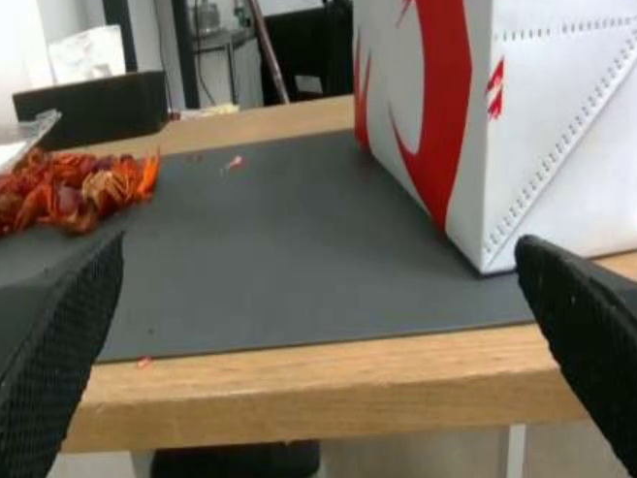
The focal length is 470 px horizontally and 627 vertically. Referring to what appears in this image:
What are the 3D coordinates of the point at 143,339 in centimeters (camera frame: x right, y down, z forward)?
(-9.5, 4.1, 24.8)

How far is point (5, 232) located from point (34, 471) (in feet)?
1.382

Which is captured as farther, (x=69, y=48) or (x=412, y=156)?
(x=69, y=48)

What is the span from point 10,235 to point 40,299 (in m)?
0.405

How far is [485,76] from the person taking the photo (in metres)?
0.234

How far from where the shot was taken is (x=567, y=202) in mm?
256

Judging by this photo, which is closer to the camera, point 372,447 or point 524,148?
point 524,148

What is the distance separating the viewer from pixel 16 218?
416 millimetres

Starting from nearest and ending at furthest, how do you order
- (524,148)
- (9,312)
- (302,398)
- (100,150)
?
1. (9,312)
2. (302,398)
3. (524,148)
4. (100,150)

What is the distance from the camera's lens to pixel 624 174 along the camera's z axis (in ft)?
0.848

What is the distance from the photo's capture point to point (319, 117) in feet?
2.301

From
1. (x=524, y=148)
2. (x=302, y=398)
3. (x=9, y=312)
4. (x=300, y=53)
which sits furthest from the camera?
(x=300, y=53)

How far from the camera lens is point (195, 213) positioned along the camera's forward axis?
1.329 ft

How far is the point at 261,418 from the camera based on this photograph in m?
0.208

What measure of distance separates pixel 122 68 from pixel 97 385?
0.649m

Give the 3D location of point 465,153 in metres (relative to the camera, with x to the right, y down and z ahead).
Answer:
(0.078, -0.035, 0.258)

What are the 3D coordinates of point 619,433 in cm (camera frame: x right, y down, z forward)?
(5.5, 2.7, 9.2)

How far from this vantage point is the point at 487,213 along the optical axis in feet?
0.816

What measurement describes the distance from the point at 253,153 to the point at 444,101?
12.79 inches

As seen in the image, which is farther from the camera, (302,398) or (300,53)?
(300,53)

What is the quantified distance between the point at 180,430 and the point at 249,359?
4.0 cm

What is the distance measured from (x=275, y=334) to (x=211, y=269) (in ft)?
0.291

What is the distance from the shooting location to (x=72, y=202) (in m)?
0.399
